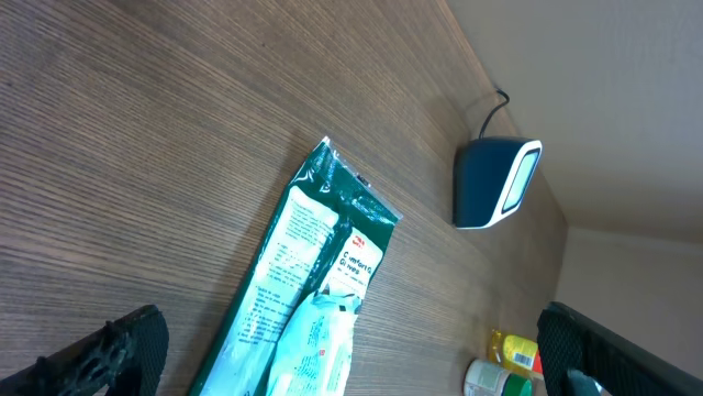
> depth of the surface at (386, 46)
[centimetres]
about 34.5 centimetres
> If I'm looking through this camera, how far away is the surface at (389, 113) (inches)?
about 14.1 inches
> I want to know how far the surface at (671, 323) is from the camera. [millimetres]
about 819 millimetres
